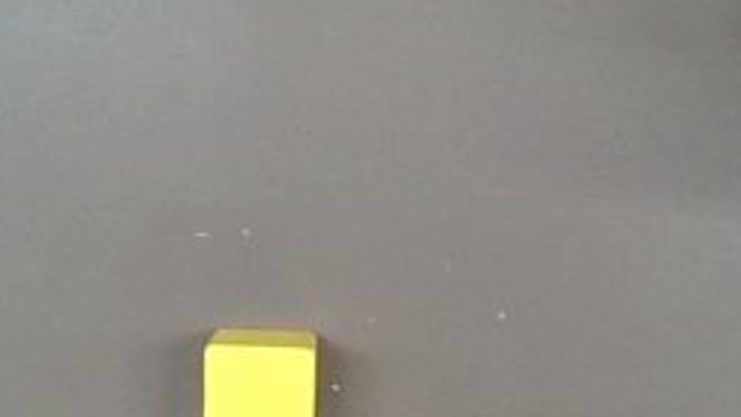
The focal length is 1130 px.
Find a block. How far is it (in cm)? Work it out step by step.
Position in the image: (258, 368)
Edge pixels: (205, 392), (316, 392)
Size in the image = 316 − 205 = 111 px
Real size ≈ 5.0 cm
Distance from the camera = focal length × real size / size in the image = 1130 × 5.0 / 111 = 50.9 cm
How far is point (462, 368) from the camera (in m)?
0.56
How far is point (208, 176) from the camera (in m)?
0.55
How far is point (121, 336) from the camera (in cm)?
55.9
